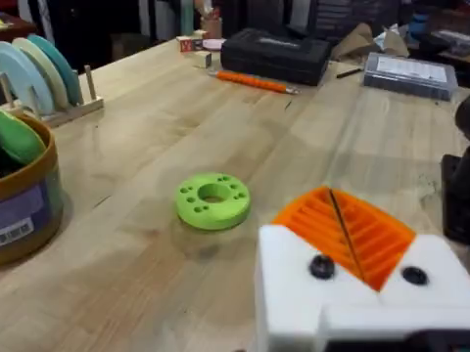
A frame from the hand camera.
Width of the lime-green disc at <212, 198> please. About 8.5 cm, judging by the image.
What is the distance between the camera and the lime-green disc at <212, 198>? Its depth is about 43.6 cm.
